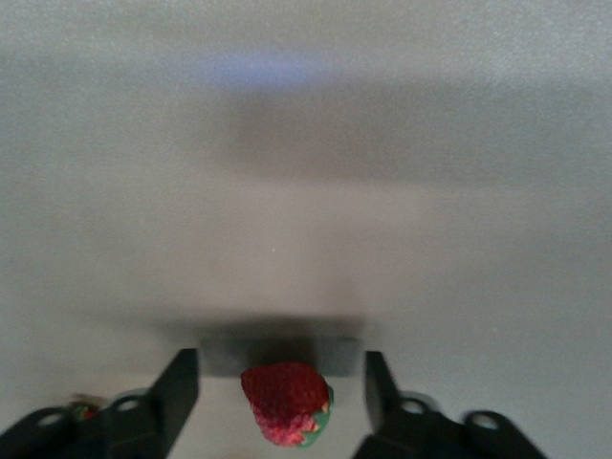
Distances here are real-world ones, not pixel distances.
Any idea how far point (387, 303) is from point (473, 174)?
It's about 5.8 centimetres.
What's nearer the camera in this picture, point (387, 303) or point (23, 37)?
That's point (23, 37).
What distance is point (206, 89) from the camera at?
I'd estimate 11.3 centimetres.
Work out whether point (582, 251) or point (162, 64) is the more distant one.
That would be point (582, 251).
